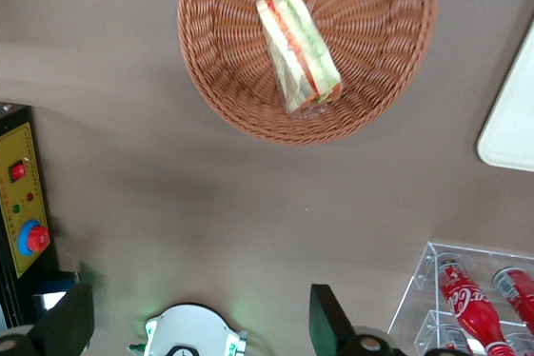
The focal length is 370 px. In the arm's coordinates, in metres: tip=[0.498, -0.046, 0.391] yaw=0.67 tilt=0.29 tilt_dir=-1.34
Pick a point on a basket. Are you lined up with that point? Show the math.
Basket: pixel (239, 100)
Spot straight below the gripper: (255, 94)
Gap right in the picture ≈ -0.021 m
Gap up in the picture ≈ -0.005 m
Picture right, in the arm's axes = (cos(yaw), sin(yaw)) = (cos(0.67), sin(0.67)) = (0.784, 0.621)
Picture up, in the arm's axes = (-sin(yaw), cos(yaw)) = (-0.621, 0.784)
Move = gap right * picture right + gap up * picture up = -0.021 * (0.784, 0.621) + (-0.005) * (-0.621, 0.784) = (-0.013, -0.017) m
Target = tip + move = (0.498, -0.046) + (-0.013, -0.017) = (0.485, -0.063) m
Distance to move = sqrt((-0.013)^2 + (-0.017)^2) = 0.021 m
Lined up (within 0.02 m)? 0.021 >= 0.02, so no
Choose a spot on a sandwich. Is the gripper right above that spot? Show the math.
Sandwich: pixel (297, 54)
Spot straight below the gripper: (255, 94)
Gap right in the picture ≈ 0.050 m
Gap up in the picture ≈ 0.063 m
Picture right, in the arm's axes = (cos(yaw), sin(yaw)) = (cos(0.67), sin(0.67)) = (0.784, 0.621)
Picture up, in the arm's axes = (-sin(yaw), cos(yaw)) = (-0.621, 0.784)
Move = gap right * picture right + gap up * picture up = 0.050 * (0.784, 0.621) + 0.063 * (-0.621, 0.784) = (0.000, 0.080) m
Target = tip + move = (0.498, -0.046) + (0.000, 0.080) = (0.498, 0.034) m
Distance to move = sqrt(0.000^2 + 0.080^2) = 0.080 m
Lined up (within 0.02 m)? 0.080 >= 0.02, so no
